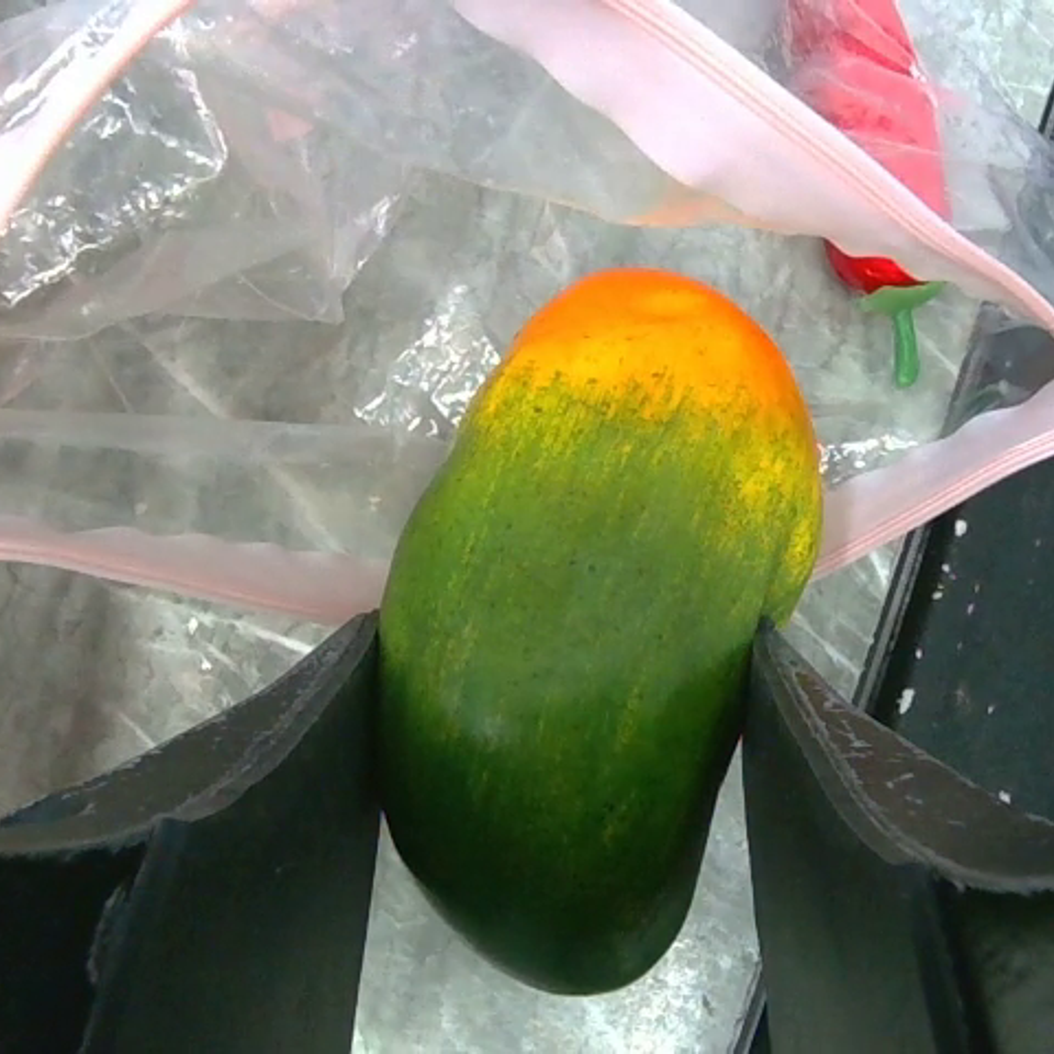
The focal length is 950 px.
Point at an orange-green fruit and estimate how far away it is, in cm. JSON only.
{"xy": [609, 543], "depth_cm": 12.5}
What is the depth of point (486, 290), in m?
0.20
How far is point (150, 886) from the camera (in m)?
0.06
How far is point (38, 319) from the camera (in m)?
0.19
